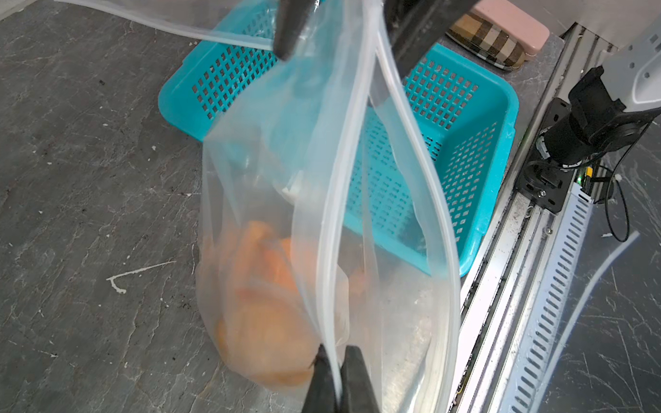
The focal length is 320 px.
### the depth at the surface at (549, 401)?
0.374 m

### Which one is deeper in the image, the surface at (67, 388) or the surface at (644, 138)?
the surface at (644, 138)

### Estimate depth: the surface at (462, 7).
0.086 m

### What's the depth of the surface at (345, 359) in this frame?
0.089 m

